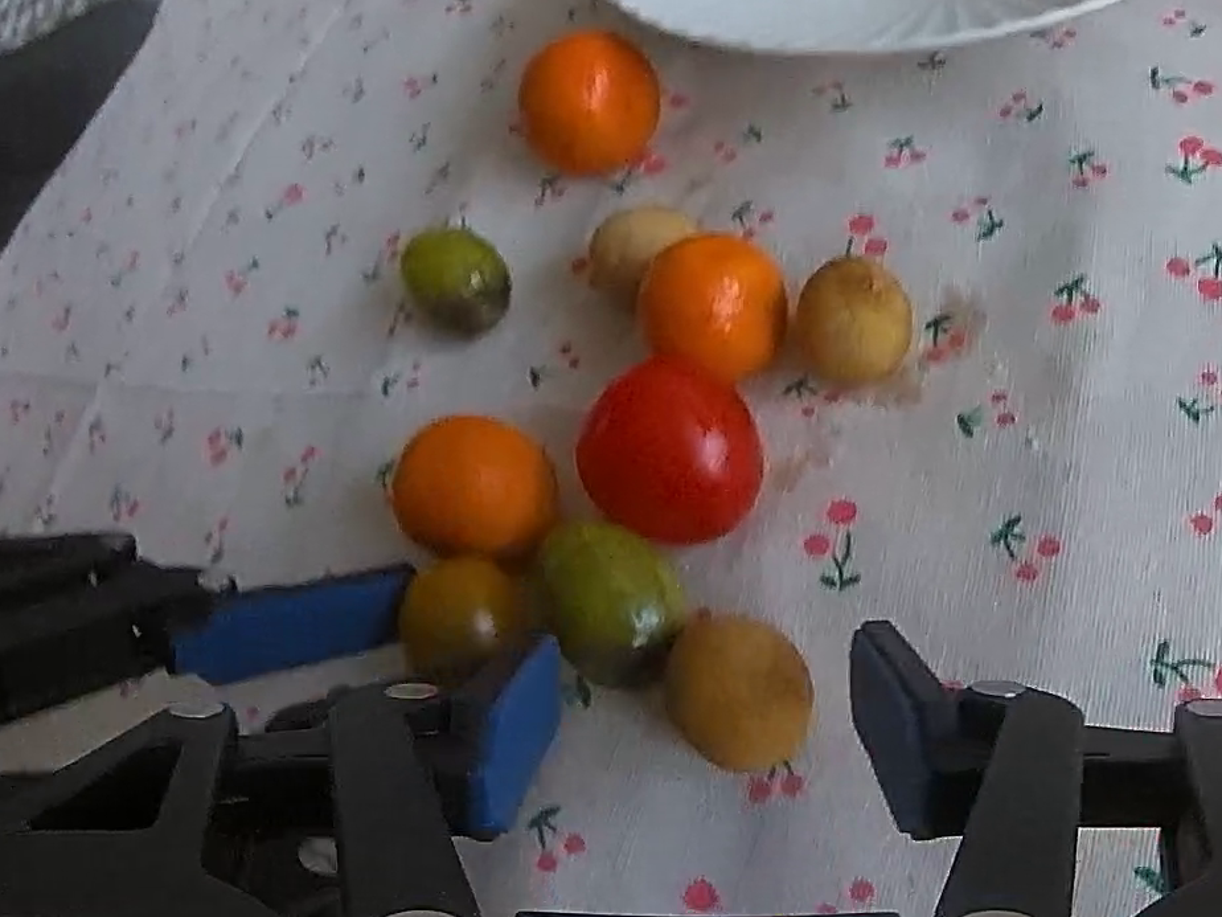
### Using top-left origin pixel coordinates, which of the green fruit near 616,608 or the orange near 587,94 has the minimum vertical coordinate?
Options: the green fruit | the orange
the orange

### If the robot must leave behind whichever item appears nearer the bottom of the photo, which of the green fruit near 616,608 or the orange near 587,94 does it take?
Options: the orange | the green fruit
the orange

